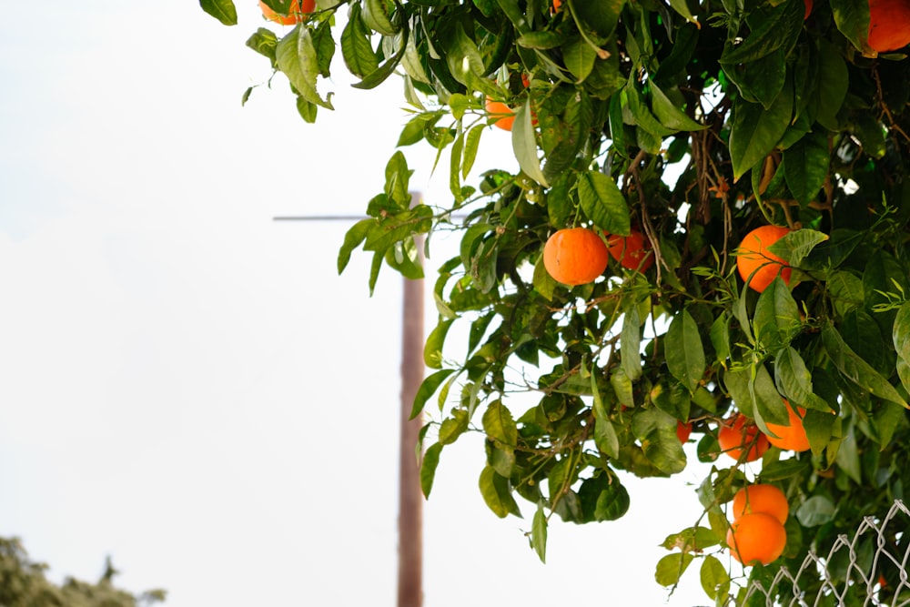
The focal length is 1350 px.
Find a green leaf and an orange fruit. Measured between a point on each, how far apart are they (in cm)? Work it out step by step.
Green leaf: at (757, 130), depth ≈ 136.0 cm
Orange fruit: at (761, 257), depth ≈ 146.6 cm
Difference across the image ≈ 12.8 cm
Depth difference = 146.6 - 136.0 = 10.6 cm
Total distance = √(difference across the image² + depth difference²) = √(12.8² + 10.6²) = 16.6 cm
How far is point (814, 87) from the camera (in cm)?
138.2
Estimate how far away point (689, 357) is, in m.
1.493
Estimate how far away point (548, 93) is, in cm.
142.4
